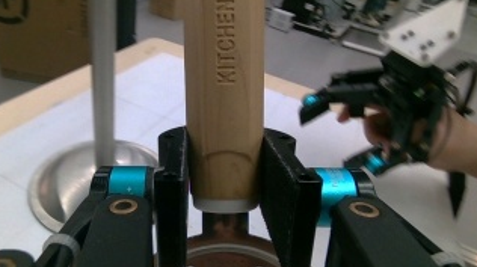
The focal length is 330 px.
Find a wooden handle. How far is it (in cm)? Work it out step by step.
Location: (224, 5)
Edge pixels: (186, 85), (263, 85)
Apparent size = 263 − 186 = 77 px
Real size ≈ 2.1 cm
Depth = focal length × real size ÷ apparent size = 330 × 2.1 ÷ 77 = 9.0 cm
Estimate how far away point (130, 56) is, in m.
0.625
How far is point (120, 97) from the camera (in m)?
0.488
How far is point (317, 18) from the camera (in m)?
3.028
